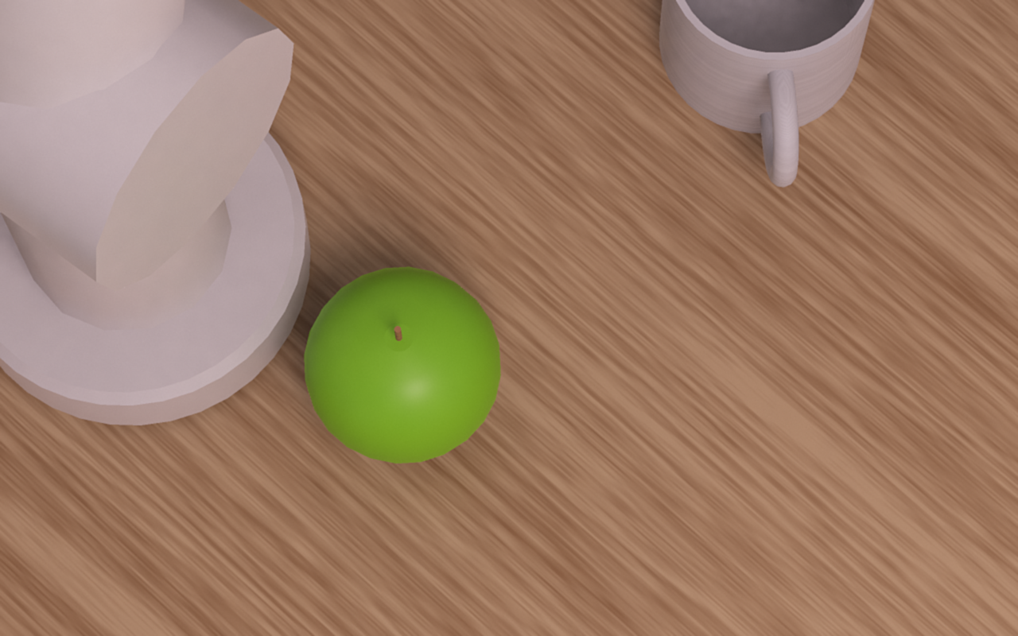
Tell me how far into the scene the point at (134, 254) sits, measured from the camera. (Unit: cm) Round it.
101 cm
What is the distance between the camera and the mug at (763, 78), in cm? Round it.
116 cm
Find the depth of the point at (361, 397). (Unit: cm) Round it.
112 cm
